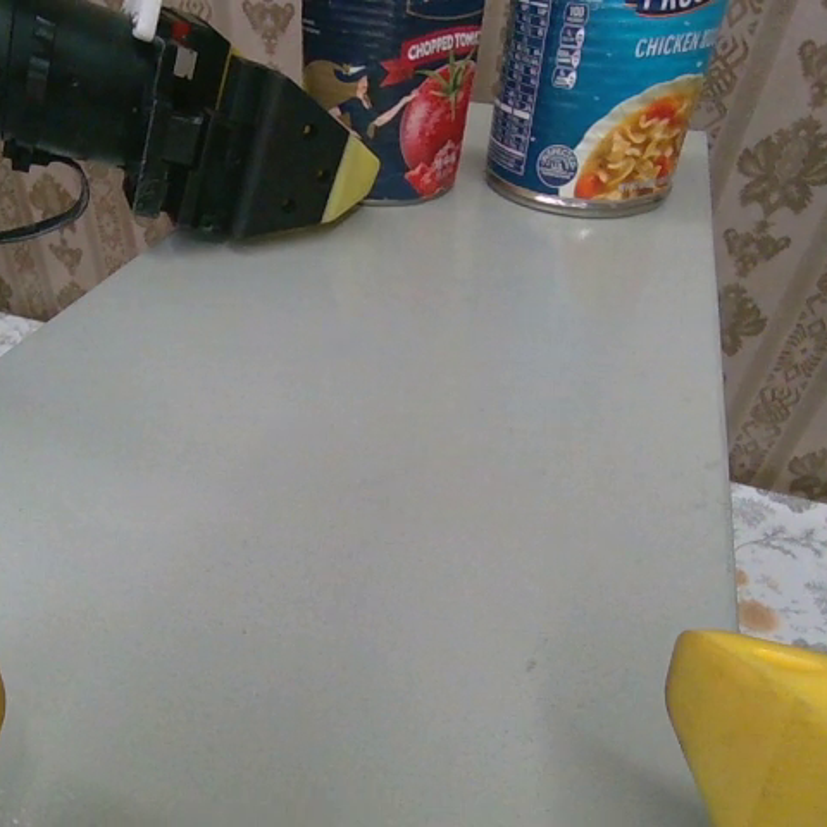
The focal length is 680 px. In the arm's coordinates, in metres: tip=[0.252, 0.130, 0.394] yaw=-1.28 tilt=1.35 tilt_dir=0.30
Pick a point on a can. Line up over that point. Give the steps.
Can: pixel (603, 76)
Where the gripper would land: (336, 774)
Offset right in the picture ~ 0.105 m
Offset up in the picture ~ 0.225 m
Picture right, in the arm's axes = (cos(yaw), sin(yaw)) = (cos(-1.28), sin(-1.28)) = (0.287, -0.958)
Picture up, in the arm's axes = (-sin(yaw), cos(yaw)) = (0.958, 0.287)
Move = offset right * picture right + offset up * picture up = 0.105 * (0.287, -0.958) + 0.225 * (0.958, 0.287) = (0.246, -0.036) m
Goal = tip + move = (0.252, 0.130) + (0.246, -0.036) = (0.498, 0.094) m
Length of the move = sqrt(0.246**2 + (-0.036)**2) = 0.249 m
Lined up before the move (within 0.02 m)? 0.249 >= 0.02, so no
